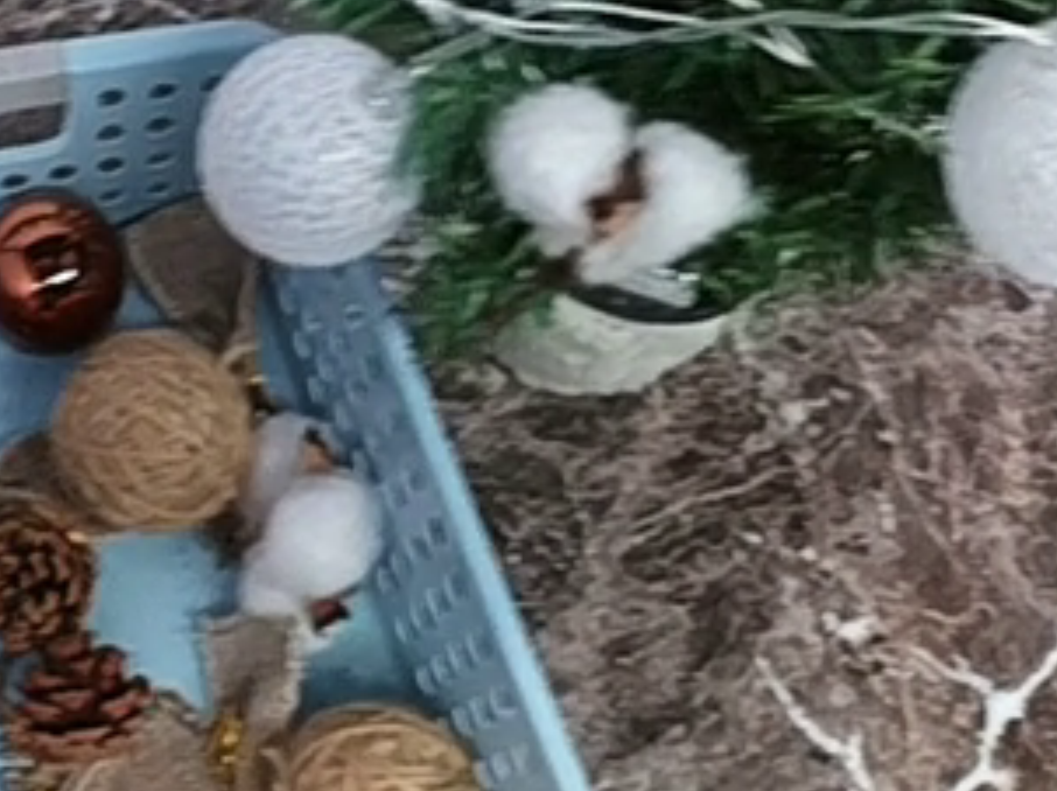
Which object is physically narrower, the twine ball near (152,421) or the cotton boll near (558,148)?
The cotton boll
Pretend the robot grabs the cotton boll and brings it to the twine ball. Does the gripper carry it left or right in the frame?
Left
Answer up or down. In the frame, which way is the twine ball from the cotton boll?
Down
